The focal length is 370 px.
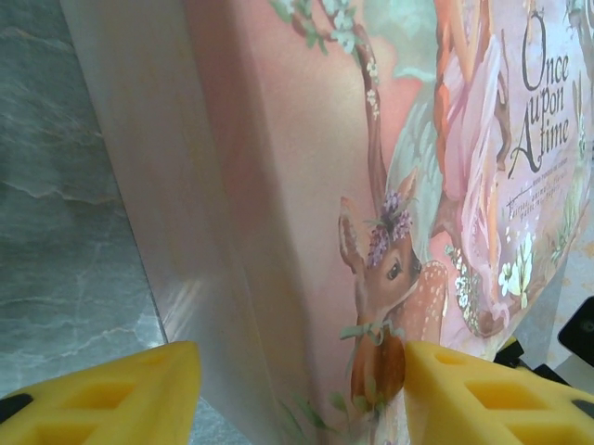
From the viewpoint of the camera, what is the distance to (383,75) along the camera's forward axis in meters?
0.076

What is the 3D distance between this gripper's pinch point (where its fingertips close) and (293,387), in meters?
0.019

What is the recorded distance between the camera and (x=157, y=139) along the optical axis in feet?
0.284

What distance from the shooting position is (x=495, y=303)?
0.454 ft

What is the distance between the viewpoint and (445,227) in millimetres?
103

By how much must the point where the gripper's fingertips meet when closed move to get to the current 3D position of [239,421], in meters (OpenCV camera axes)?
(-0.016, 0.022, 0.010)

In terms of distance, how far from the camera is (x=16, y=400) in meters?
0.063

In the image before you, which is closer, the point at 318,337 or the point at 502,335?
the point at 318,337

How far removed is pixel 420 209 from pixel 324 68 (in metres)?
0.045

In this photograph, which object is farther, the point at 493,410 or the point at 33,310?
the point at 33,310

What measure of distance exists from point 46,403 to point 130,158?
66 mm

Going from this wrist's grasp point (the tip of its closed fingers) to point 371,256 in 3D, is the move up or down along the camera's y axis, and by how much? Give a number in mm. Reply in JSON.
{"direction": "up", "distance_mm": 28}

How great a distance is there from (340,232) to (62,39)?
0.333ft

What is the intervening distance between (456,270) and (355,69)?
71mm

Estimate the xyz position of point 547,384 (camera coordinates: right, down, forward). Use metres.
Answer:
(0.048, 0.030, 0.068)

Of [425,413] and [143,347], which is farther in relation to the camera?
[143,347]

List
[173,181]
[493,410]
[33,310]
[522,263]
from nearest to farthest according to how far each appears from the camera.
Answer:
[493,410]
[173,181]
[33,310]
[522,263]

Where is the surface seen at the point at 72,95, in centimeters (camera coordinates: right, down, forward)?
(-6.7, -3.9, 11.0)

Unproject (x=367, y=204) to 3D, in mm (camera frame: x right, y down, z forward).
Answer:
(16, -4, 76)

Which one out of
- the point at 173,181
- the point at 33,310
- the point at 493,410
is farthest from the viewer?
the point at 33,310

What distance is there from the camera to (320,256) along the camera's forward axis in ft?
0.224

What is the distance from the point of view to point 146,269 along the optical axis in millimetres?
129

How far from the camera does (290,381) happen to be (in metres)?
0.075

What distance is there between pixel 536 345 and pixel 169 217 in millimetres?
629

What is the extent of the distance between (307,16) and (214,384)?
0.325ft

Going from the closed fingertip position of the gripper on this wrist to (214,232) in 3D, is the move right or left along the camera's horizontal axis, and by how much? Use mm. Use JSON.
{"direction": "left", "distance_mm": 18}

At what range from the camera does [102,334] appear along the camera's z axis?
12.3 centimetres
